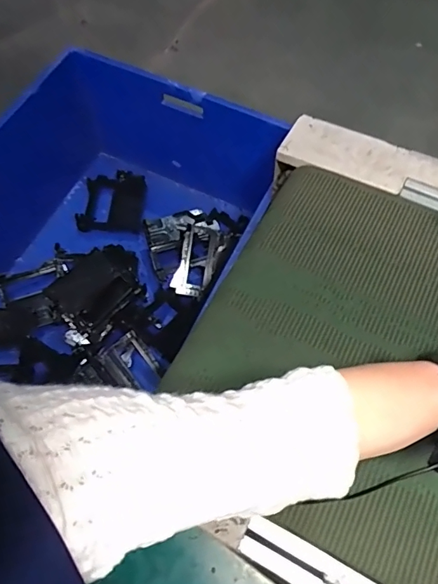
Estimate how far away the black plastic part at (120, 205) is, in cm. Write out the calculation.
Edges: (75, 214), (143, 214)
True span ~ 18.2 cm
Apparent span = 143 - 75 = 68 px
Focal length ~ 460 px
Depth = focal length * true span / apparent span = 460 * 18.2 / 68 = 123.1 cm
